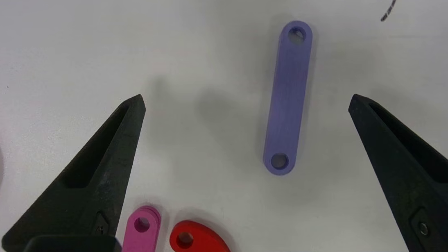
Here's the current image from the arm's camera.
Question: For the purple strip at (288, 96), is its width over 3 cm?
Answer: No

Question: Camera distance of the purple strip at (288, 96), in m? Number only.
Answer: 0.148

